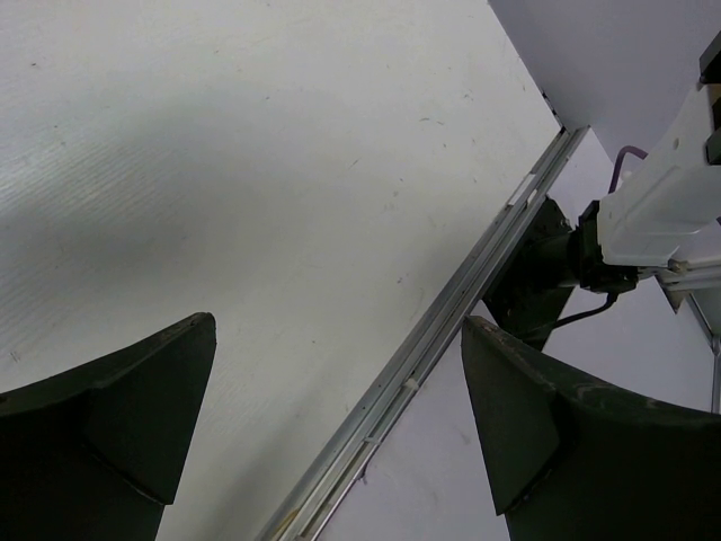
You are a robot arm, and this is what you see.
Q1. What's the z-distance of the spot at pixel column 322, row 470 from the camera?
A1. 0.355 m.

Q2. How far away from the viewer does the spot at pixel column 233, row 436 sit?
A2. 0.321 m.

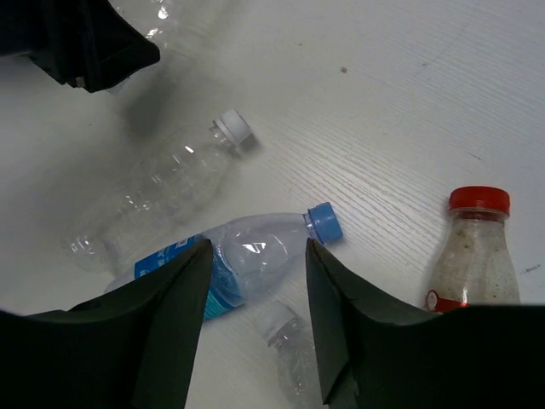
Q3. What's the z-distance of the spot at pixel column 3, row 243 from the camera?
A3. 0.419 m.

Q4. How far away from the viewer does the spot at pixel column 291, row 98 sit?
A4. 0.334 m.

